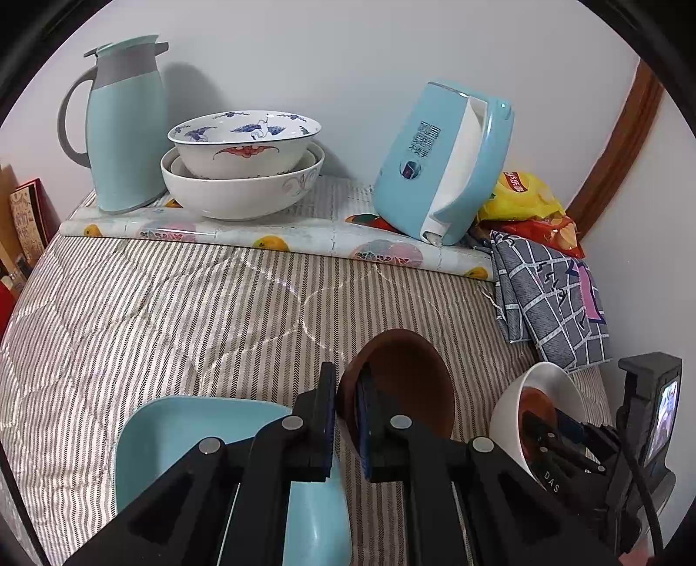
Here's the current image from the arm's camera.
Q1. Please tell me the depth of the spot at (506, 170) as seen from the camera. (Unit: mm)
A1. 393 mm

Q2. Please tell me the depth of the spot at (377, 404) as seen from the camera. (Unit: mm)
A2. 86 mm

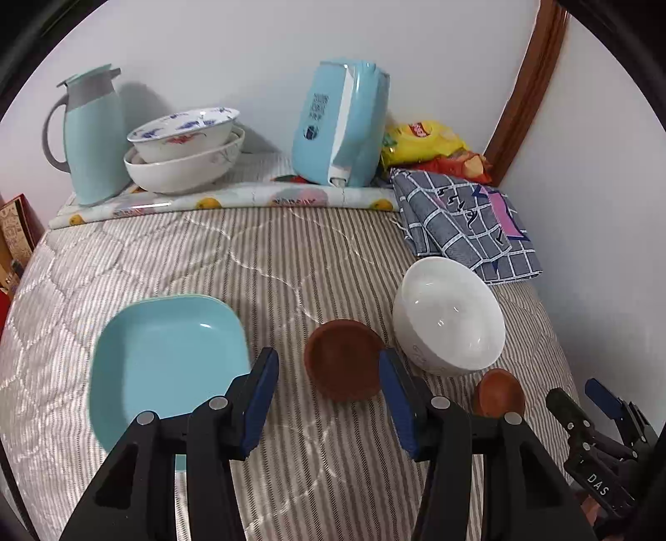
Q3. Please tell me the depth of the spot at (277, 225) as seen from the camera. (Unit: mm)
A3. 316 mm

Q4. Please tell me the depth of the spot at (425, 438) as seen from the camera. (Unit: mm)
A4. 65 mm

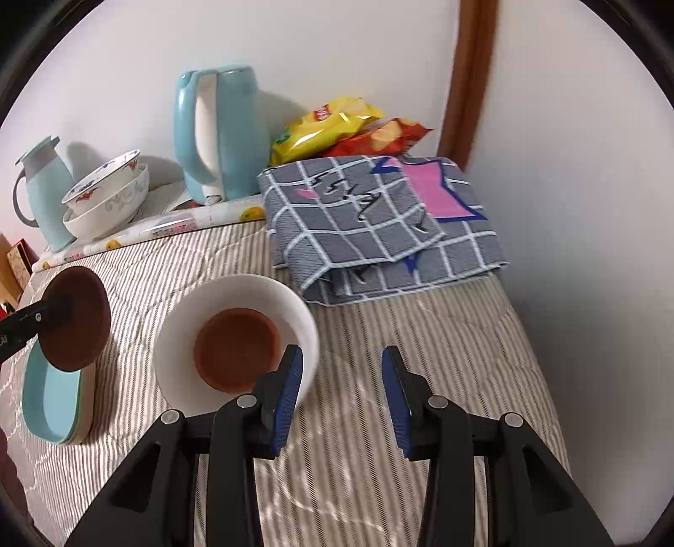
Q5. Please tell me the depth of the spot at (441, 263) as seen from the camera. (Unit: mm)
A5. 273 mm

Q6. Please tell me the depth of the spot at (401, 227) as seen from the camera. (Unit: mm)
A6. 276 mm

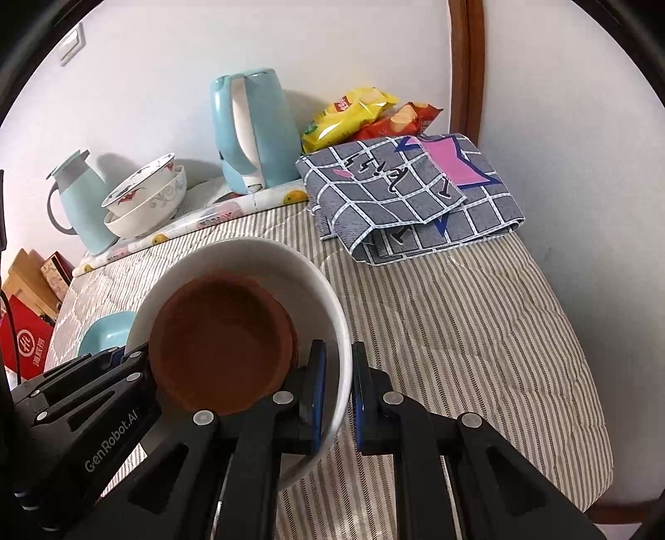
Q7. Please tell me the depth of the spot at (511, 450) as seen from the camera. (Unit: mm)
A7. 48 mm

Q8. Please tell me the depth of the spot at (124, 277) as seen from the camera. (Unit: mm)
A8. 333 mm

